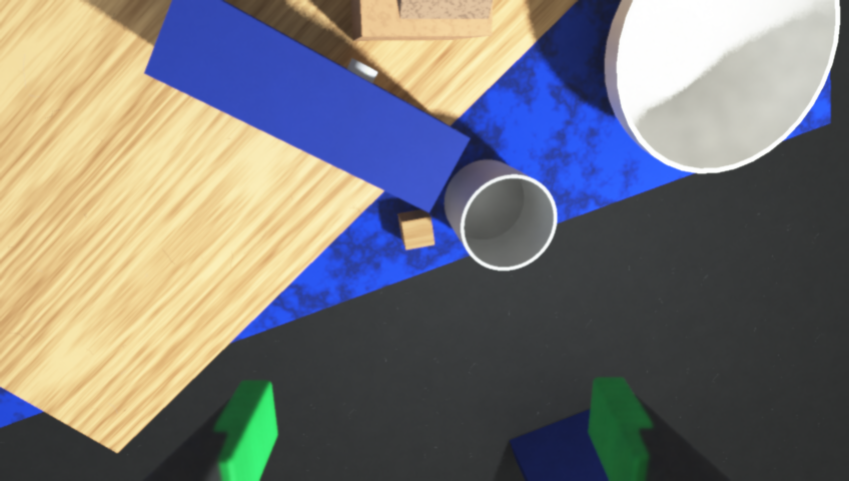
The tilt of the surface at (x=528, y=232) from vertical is 1 degree.
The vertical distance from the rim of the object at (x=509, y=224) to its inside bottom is 6.6 centimetres.
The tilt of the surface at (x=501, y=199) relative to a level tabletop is 0 degrees.
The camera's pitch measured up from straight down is 22 degrees.
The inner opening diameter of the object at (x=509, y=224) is 7.5 centimetres.
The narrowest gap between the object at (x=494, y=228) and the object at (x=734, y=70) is 7.8 centimetres.
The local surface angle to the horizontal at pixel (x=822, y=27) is 83 degrees.
